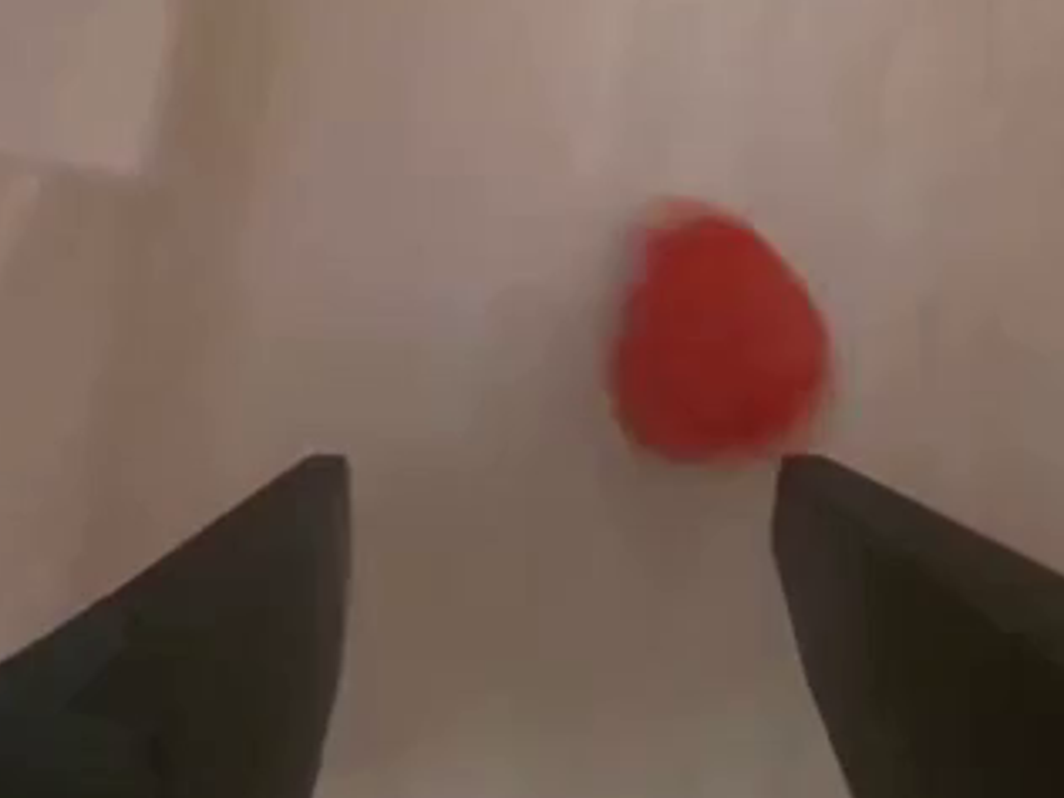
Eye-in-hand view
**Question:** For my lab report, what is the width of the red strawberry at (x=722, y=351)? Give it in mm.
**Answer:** I'd say 23 mm.

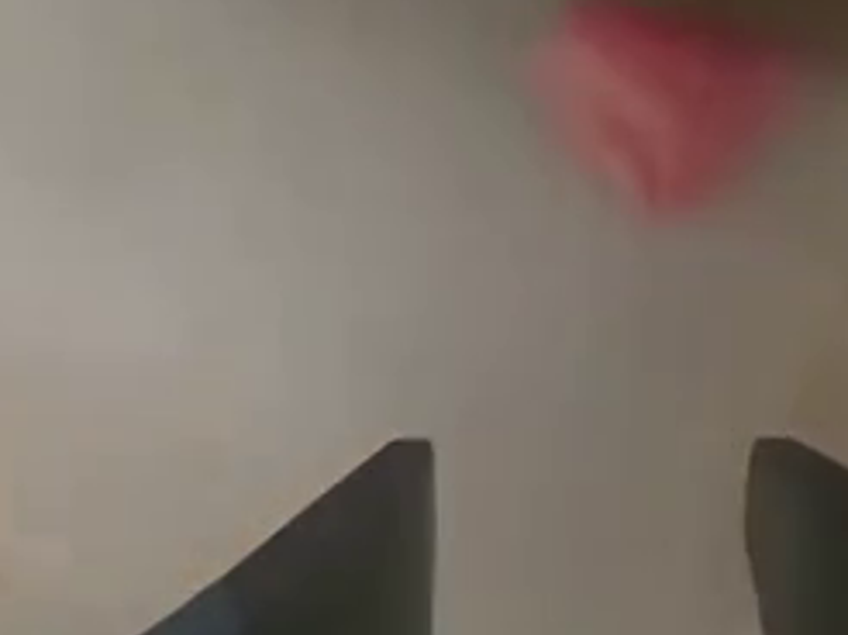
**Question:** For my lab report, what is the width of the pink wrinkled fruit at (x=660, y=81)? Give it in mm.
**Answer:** I'd say 31 mm.

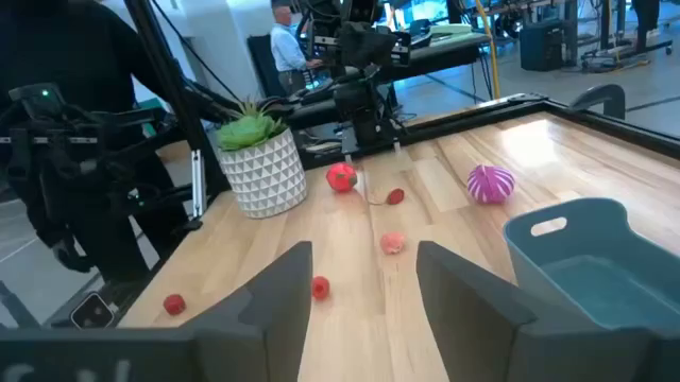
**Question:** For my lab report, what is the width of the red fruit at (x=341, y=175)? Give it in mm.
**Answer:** I'd say 52 mm.

